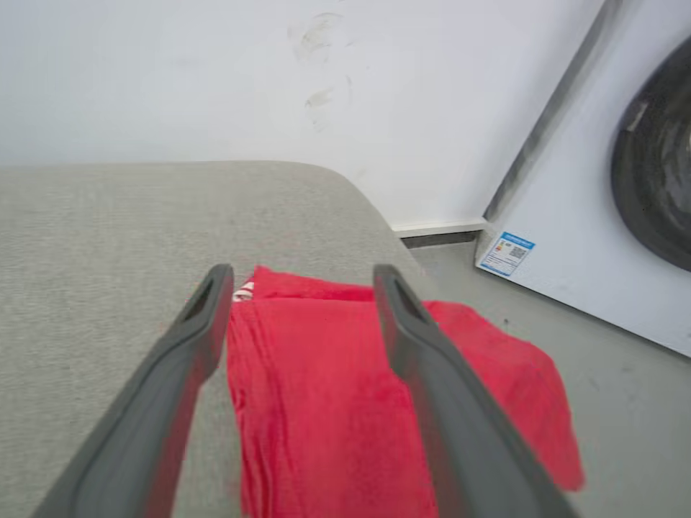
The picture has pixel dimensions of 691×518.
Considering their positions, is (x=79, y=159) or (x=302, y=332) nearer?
(x=302, y=332)

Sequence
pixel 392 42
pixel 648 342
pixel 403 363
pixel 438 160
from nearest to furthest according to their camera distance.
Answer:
1. pixel 403 363
2. pixel 392 42
3. pixel 438 160
4. pixel 648 342

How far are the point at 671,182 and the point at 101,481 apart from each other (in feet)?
3.041

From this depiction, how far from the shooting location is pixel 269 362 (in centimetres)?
20.8

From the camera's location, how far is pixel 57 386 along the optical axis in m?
0.172

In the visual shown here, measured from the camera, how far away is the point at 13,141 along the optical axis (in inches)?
16.71

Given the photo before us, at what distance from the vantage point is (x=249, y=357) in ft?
0.687

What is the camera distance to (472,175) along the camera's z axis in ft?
2.849

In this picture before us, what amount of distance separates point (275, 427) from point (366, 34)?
0.580 metres

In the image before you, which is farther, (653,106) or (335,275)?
(653,106)

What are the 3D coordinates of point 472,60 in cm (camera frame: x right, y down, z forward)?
(22.9, -36.1, 66.2)

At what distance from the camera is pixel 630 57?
0.639 m

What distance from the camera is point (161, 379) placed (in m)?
0.065

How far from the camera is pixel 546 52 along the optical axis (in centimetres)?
71.0

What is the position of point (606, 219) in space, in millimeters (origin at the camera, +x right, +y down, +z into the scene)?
(558, -85, 817)

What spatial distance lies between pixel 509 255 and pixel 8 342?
37.54 inches

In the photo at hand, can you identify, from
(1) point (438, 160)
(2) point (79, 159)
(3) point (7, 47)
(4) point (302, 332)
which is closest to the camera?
(4) point (302, 332)

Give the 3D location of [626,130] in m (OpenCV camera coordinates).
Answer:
(0.523, -0.240, 0.703)

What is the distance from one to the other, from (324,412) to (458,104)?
2.252ft

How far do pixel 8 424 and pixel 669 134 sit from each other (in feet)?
3.150

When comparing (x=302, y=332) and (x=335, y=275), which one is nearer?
(x=302, y=332)

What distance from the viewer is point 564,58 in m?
0.736

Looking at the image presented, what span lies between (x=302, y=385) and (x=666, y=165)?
829mm
